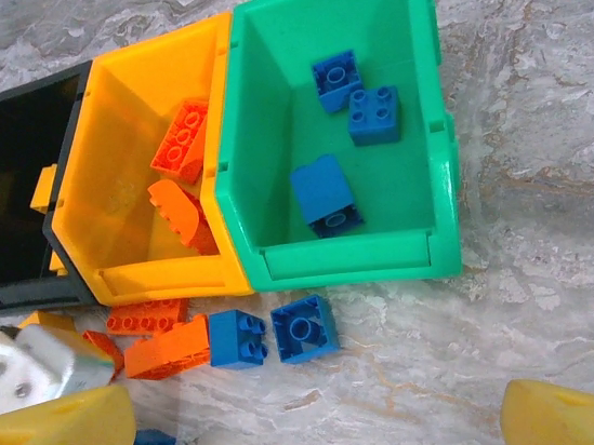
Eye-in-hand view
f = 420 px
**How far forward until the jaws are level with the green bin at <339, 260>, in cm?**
about 13.6 centimetres

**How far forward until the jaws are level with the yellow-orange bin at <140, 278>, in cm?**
about 17.2 centimetres

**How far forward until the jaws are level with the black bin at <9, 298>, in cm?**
about 21.0 centimetres

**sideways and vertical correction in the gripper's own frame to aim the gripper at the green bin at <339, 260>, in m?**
right 0.014 metres and down 0.035 metres

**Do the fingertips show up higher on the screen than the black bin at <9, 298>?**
no

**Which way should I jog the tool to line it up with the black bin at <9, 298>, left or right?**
left

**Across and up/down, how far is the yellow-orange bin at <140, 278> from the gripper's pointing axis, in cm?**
left 11.4 centimetres and down 6.6 centimetres

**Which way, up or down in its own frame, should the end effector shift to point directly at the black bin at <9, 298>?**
down

